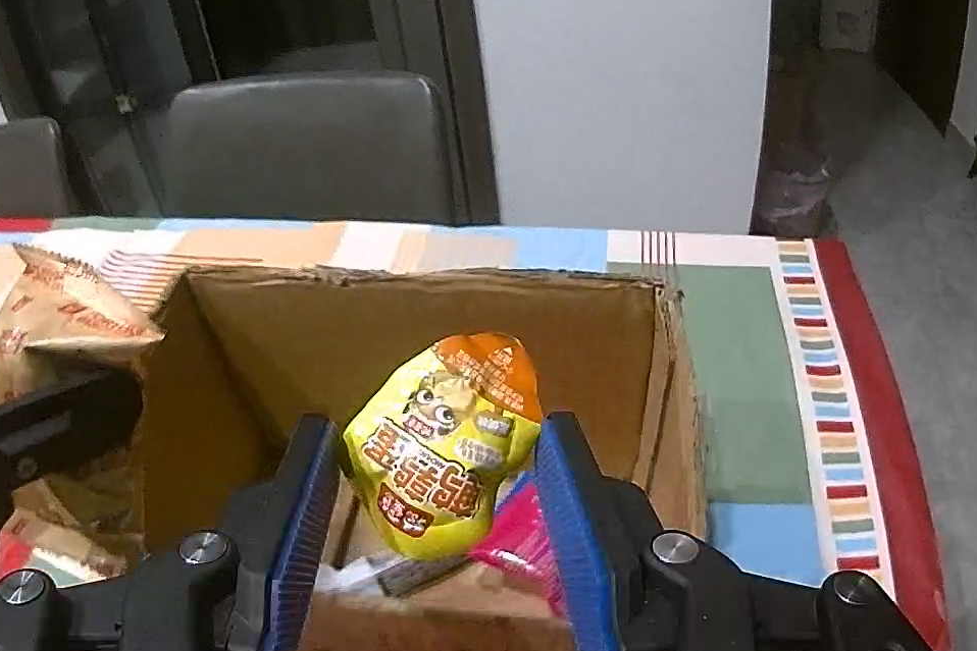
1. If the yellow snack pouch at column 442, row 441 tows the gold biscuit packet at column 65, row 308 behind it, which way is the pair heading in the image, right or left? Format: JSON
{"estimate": "right"}
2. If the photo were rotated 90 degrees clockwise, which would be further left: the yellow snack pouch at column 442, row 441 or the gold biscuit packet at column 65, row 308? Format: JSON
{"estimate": "the yellow snack pouch"}
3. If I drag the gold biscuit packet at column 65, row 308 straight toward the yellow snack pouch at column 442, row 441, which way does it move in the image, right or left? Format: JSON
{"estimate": "right"}
